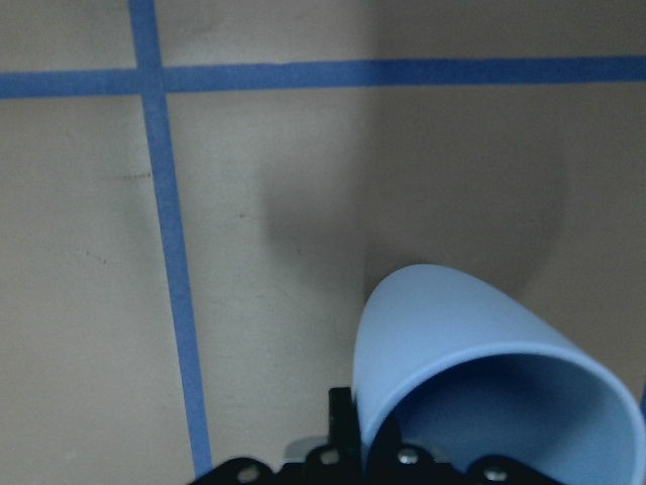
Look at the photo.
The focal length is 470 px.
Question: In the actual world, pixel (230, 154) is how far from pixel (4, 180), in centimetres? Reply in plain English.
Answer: The real-world distance between pixel (230, 154) and pixel (4, 180) is approximately 9.8 centimetres.

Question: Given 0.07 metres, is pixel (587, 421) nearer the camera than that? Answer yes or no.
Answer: No.

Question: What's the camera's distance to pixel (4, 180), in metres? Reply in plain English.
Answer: Pixel (4, 180) lies at roughly 0.200 metres from the camera.

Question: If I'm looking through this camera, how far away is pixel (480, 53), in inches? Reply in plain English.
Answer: The depth of pixel (480, 53) is 7.3 inches.

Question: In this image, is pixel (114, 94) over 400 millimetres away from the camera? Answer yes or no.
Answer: No.

